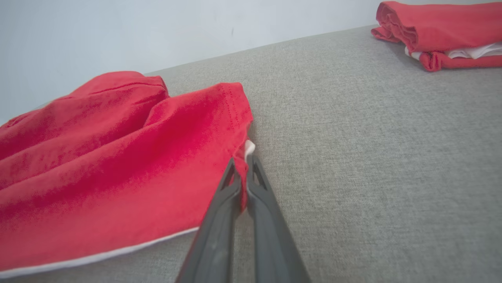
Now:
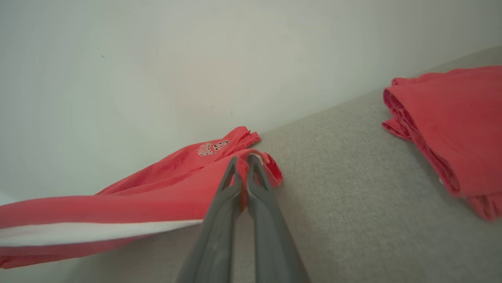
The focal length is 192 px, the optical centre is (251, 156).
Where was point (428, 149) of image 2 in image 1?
[402, 31]
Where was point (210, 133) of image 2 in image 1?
[206, 48]
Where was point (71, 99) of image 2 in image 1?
out of view
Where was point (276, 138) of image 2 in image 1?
[278, 43]
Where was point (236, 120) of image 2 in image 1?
[236, 39]
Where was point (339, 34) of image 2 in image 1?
out of view
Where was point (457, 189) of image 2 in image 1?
[415, 49]
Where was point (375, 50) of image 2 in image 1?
out of view
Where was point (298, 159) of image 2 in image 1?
[299, 51]
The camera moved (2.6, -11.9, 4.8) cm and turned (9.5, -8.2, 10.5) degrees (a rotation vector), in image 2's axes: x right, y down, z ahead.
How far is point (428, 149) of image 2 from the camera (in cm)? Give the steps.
Match in image 1: (402, 31)
Lens distortion: too large to triangulate
Depth ≈ 13.8 cm
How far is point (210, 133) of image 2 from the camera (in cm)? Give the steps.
Match in image 1: (206, 48)
Lens distortion: small
With the camera's turn undone = (206, 48) rotated by (-9.5, 8.2, -10.5) degrees = (222, 95)
Parallax in y = 95 - 133 = -38 px
Pixels from centre = 95 - 156 = -61 px
Depth = (focal length × move down - pixels from centre × move ahead) / parallax = (192 × (-11.9) - (-61) × 4.8) / (-38) = (-2284.8 - (-292.8)) / (-38) = -1992 / (-38) = 52.4 cm
